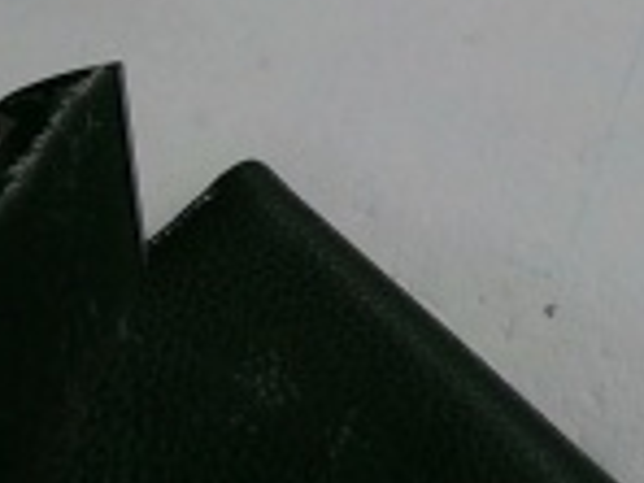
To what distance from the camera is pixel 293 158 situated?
20.2 cm

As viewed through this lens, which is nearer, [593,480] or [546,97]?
[593,480]

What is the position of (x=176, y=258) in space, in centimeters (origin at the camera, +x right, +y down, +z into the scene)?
(-2.6, 0.3, 17.3)

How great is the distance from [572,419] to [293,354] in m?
0.052

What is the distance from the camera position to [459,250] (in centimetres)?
19.0

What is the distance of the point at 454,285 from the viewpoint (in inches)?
7.31

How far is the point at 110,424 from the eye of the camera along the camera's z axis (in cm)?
15.6

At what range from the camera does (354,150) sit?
0.666 ft

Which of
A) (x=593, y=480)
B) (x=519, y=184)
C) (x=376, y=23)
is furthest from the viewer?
(x=376, y=23)

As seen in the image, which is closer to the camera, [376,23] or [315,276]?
[315,276]

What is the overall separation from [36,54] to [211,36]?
0.130 ft

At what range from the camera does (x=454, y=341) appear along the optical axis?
16.4 cm

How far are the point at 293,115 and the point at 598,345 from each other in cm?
8.1

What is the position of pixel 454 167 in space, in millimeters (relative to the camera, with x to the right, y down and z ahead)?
(29, -16, 201)

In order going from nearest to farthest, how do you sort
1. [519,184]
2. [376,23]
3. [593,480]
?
[593,480] < [519,184] < [376,23]

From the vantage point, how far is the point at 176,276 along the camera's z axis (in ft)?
0.560

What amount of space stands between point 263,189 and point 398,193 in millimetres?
32

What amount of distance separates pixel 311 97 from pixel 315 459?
89mm

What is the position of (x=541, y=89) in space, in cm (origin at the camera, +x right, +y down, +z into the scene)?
(5.1, -3.5, 21.3)

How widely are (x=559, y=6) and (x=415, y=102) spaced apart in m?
0.050

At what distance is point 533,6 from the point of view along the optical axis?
22.8cm

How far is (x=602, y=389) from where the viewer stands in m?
0.174
